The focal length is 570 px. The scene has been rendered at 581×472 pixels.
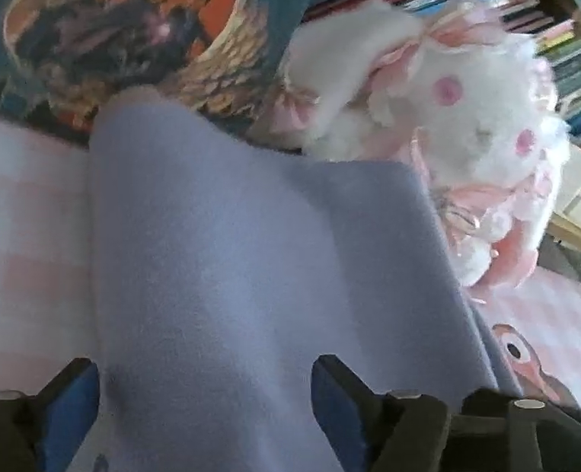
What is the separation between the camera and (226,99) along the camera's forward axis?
0.30 meters

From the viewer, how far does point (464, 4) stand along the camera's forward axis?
33.1cm

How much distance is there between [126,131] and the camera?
9.54 inches

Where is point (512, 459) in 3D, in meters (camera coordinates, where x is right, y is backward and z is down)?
(0.035, -0.078, 0.034)

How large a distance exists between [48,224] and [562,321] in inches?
17.07

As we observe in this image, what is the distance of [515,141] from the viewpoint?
337 mm

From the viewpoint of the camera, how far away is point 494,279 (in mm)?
415

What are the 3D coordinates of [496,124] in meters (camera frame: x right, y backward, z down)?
(0.128, -0.329, -0.067)

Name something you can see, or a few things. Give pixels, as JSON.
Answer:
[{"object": "lavender knit garment", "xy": [268, 285]}]

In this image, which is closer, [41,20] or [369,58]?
[41,20]

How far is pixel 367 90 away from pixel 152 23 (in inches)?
5.30

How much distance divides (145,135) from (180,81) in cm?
6.7

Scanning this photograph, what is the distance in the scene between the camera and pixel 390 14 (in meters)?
0.34

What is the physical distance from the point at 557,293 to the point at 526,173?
8.29 inches

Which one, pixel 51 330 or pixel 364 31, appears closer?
pixel 51 330

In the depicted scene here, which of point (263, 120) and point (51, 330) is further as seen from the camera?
point (263, 120)

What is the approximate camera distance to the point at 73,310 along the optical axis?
0.22 metres

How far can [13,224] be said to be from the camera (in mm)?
240
